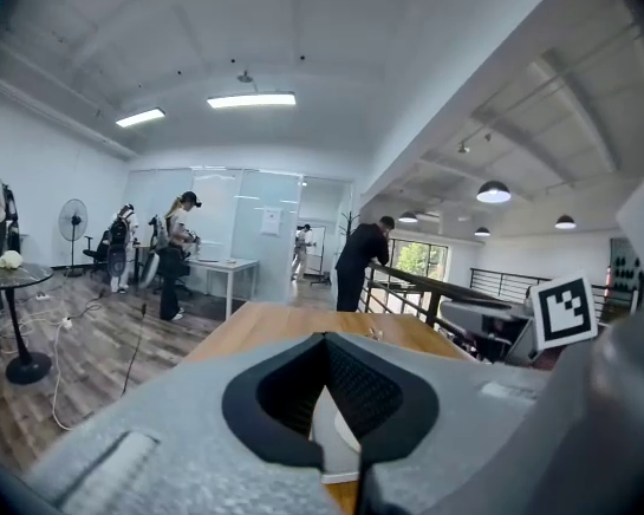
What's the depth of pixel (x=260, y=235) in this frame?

3.09 meters

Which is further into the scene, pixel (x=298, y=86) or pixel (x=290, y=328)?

pixel (x=298, y=86)

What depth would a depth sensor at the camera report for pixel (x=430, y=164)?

3.48 meters

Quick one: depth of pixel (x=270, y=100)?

1.73 meters

